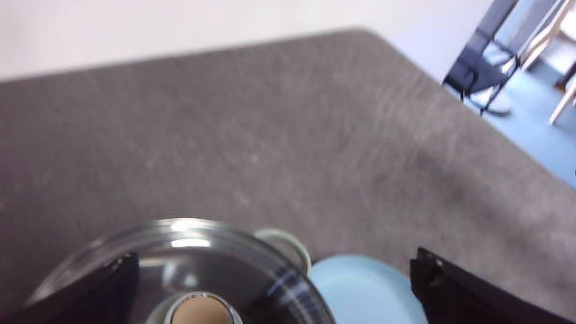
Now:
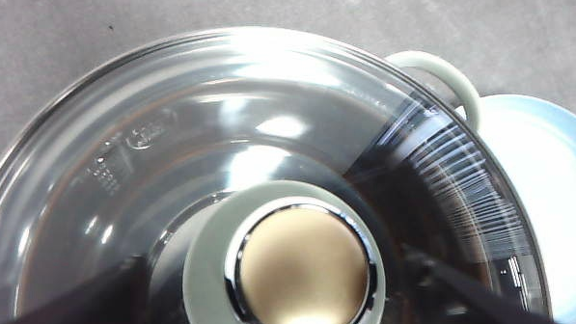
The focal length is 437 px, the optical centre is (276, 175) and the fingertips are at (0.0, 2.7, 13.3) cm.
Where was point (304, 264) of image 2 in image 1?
[200, 320]
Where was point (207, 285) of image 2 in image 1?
out of view
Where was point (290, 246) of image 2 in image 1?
[194, 313]
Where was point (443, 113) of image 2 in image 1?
[290, 266]
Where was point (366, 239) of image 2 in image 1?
[232, 312]
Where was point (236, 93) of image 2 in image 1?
[171, 258]
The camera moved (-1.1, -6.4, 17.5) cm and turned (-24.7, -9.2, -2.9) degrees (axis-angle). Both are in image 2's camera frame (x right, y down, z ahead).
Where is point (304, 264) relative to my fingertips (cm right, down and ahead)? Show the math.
Same point in image 1: (200, 320)
Lens distortion: small
With the camera's turn undone = (200, 320) rotated by (24.7, 9.2, 2.9) degrees = (272, 123)
Parallax in y = 123 - 264 = -141 px
Pixels from centre = 123 - 175 = -52 px
Depth = (focal length · move down - pixels from centre · move ahead) / parallax = (437 · (-6.4) - (-52) · 17.5) / (-141) = (-2796.8 - (-910)) / (-141) = -1886.8 / (-141) = 13.4 cm
Right of the camera = (x - centre x) · depth / focal length = (304 - 276) · 13.4 / 437 = 0.9 cm
Down from the camera = (y - centre y) · depth / focal length = (264 - 175) · 13.4 / 437 = 2.7 cm
Offset = (right, down, depth) - fingertips = (0.9, 2.7, 13.4) - (0.0, 2.7, 13.3) = (0.9, 0.0, 0.1) cm
Between the fingers? yes
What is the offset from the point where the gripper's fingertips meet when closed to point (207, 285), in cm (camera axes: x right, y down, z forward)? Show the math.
Same point in image 1: out of view, so can't triangulate
Depth by eye ≈ 14.6 cm
Right of the camera = (x - centre x) · depth / focal length = (207 - 276) · 14.6 / 437 = -2.3 cm
Down from the camera = (y - centre y) · depth / focal length = (285 - 175) · 14.6 / 437 = 3.7 cm
Offset = (right, down, depth) - fingertips = (-2.3, 3.7, 14.6) - (0.0, 2.7, 13.3) = (-2.3, 1.0, 1.3) cm
Between the fingers? maybe
